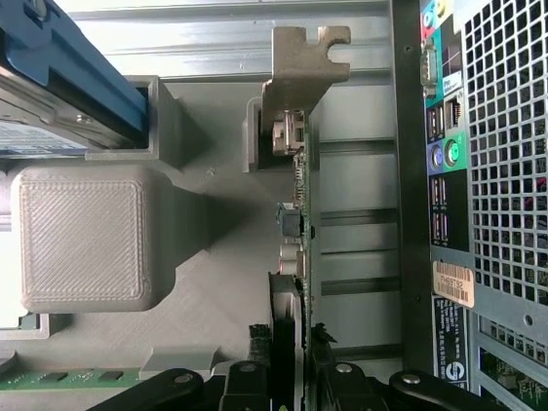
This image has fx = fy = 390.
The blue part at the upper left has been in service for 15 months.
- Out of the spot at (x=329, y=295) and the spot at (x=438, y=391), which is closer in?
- The spot at (x=438, y=391)
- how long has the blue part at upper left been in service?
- 15 months
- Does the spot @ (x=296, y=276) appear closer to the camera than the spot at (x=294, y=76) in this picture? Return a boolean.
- False
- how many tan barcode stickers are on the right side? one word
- One
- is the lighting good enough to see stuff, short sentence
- Yes, it's well lit, with some shadows and bright reflections on the metal.
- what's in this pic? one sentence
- A black gripper is holding a thin circuit card with a metal bracket, next to a computer case with ports and a mesh grille on the right and a grey block and a blue part on the left.
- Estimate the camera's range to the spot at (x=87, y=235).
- 7.2cm
